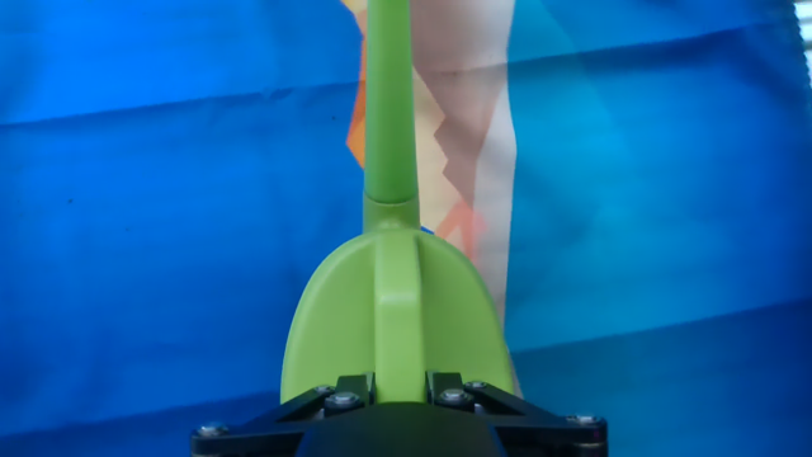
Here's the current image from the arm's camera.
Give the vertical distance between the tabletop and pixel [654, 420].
Its height is 0.0 centimeters.
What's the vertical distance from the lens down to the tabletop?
It's 44.7 centimeters up.
